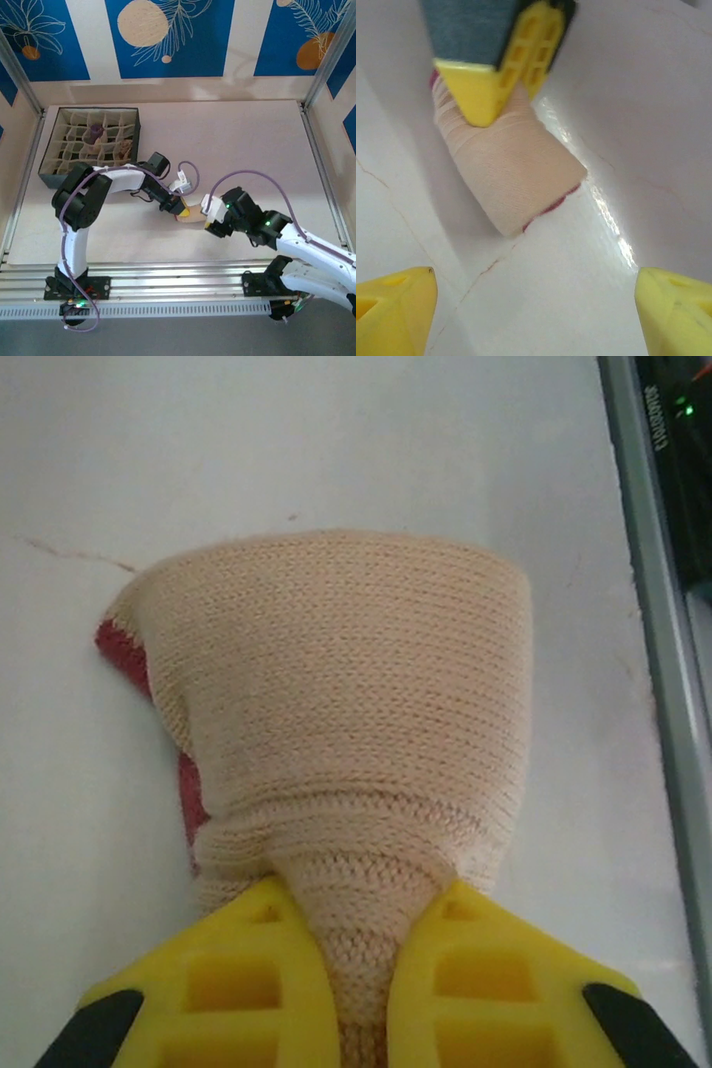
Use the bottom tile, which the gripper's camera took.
[INFO] finger alignment to the sock at (345, 696): left 0.3 cm and up 3.4 cm
[INFO] the sock at (345, 696) distance along gripper axis: 0.8 cm
